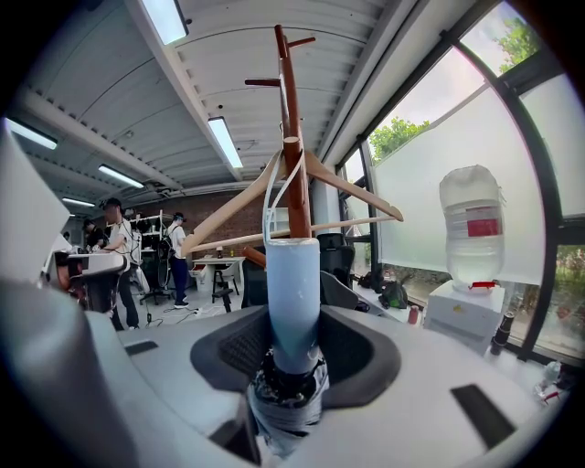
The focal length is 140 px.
- what is distance of the spot at pixel (329, 111) to the camera
Answer in m.
- Depth: 1.59 metres.
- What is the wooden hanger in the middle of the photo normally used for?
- It is normally used for hanging up clothes.
- The spot at pixel (272, 153) farther than the spot at pixel (403, 185) by? Answer in m.
- It's 1.40 metres farther away.
- which is deeper the spot at pixel (209, 223) or the spot at pixel (336, 189)
- The spot at pixel (336, 189) is deeper.
- Which is the closer of the two, the brown wooden coat stand at (291, 120) or the spot at pixel (277, 217)?
- The brown wooden coat stand at (291, 120) is nearer.
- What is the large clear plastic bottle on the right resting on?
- The large clear bottle is resting on top of a white, box-shaped unit.
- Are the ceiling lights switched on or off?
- Switched on
